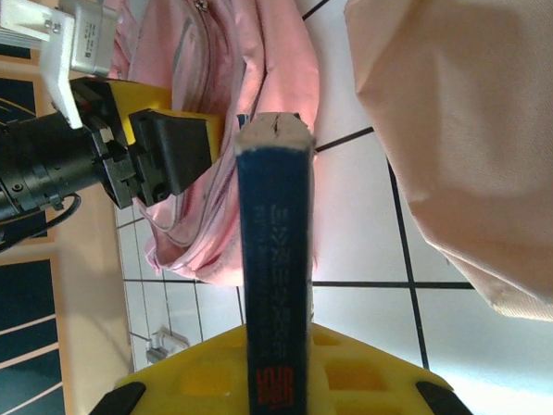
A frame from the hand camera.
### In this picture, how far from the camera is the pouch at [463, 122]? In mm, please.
175 millimeters.

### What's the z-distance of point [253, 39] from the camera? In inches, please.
9.4 inches.

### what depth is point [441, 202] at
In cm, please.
18.7 centimeters.

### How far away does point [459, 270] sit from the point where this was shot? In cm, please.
18.9 centimeters.

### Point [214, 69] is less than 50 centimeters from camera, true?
Yes.

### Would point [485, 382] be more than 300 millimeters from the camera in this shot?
No.

